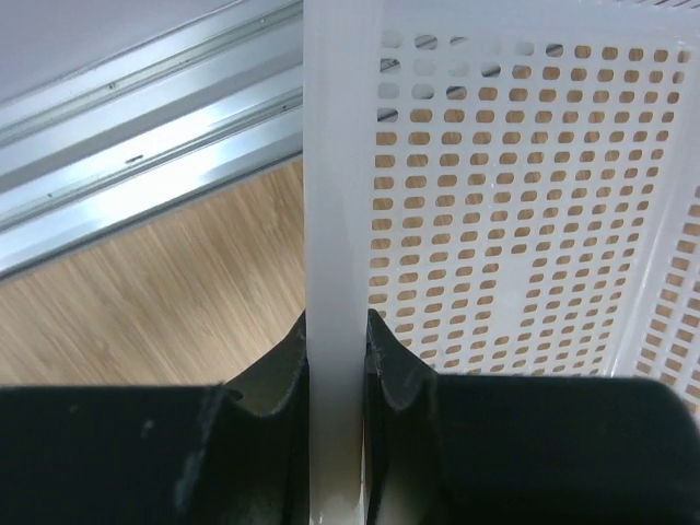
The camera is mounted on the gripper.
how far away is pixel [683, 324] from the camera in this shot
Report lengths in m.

0.256 m or so.

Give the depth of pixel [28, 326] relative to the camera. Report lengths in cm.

I'd say 23.7 cm.

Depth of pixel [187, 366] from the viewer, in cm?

Looks like 25.7 cm.

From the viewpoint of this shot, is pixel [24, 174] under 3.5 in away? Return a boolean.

false

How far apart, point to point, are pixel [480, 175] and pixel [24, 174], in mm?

Best guess: 230 mm.

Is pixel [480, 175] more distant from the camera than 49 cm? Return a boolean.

false

